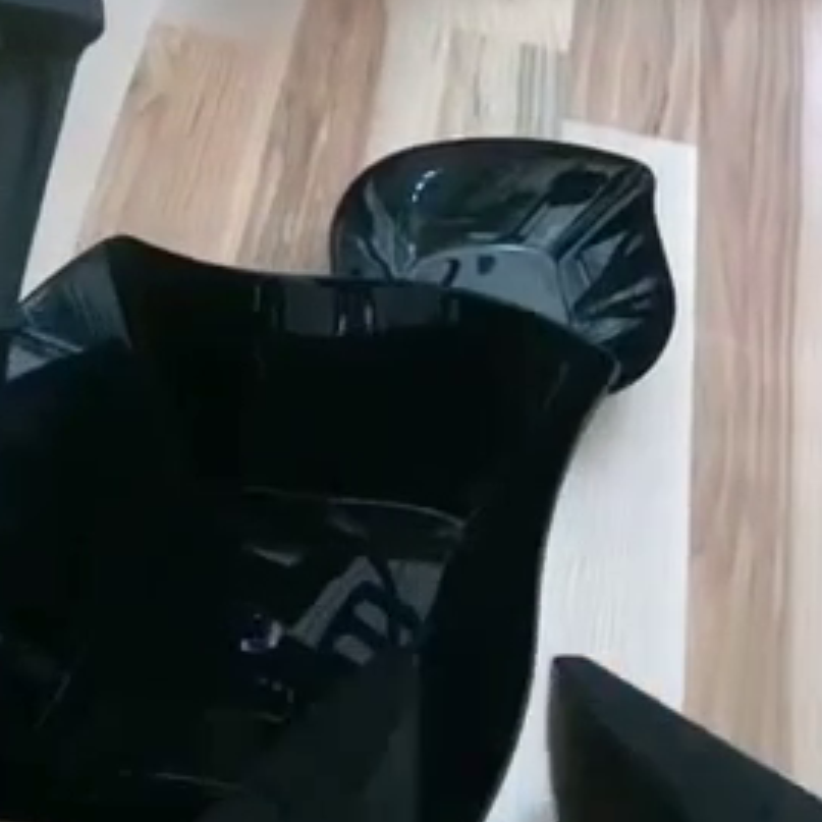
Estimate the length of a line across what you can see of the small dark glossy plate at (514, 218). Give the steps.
Real span ~ 8.8 cm
Edges: (367, 169), (672, 293)
Span in the image = sqrt((672 - 367)**2 + (293 - 169)**2) = 329 px
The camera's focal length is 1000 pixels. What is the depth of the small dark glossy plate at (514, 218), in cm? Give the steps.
Depth = focal length * real span / span in the image = 1000 * 8.8 / 329 = 26.7 cm
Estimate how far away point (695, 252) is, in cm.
29.8
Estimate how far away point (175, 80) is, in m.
0.301
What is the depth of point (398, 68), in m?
0.313
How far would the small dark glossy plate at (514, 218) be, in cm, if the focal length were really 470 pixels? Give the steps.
Depth = focal length * real span / span in the image = 470 * 8.8 / 329 = 12.6 cm
